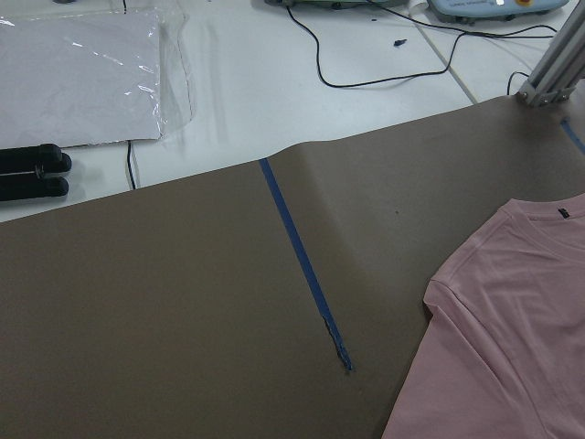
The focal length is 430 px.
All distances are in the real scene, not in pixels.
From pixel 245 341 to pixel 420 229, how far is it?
225mm

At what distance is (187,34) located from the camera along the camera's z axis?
2.489ft

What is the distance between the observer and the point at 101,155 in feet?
2.02

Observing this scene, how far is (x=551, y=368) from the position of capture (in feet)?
1.32

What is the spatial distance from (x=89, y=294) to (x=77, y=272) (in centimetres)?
2.8

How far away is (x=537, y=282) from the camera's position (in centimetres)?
44.6

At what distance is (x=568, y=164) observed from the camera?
0.53 meters

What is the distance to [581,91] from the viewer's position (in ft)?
1.96

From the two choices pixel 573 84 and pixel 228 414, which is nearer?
pixel 228 414

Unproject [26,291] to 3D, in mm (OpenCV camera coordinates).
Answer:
(-256, 67, 408)

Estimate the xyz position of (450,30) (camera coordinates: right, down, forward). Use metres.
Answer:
(0.304, -0.369, 0.820)

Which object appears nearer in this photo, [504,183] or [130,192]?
[130,192]

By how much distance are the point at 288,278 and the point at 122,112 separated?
15.95 inches

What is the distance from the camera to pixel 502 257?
458mm

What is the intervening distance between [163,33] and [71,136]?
262 mm

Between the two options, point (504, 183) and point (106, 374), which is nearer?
point (106, 374)

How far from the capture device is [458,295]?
43.0 centimetres

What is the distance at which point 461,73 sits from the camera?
0.76 meters

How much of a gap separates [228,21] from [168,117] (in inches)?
9.99

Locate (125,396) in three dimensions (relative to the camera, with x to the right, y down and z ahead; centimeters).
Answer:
(-14.5, 15.2, 36.9)

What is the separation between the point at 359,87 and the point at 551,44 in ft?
0.95

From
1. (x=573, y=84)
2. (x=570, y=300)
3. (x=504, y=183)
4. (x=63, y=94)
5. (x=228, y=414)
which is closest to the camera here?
(x=228, y=414)

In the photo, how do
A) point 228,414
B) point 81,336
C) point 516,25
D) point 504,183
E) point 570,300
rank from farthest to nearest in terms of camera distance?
point 516,25 > point 504,183 > point 570,300 > point 81,336 > point 228,414
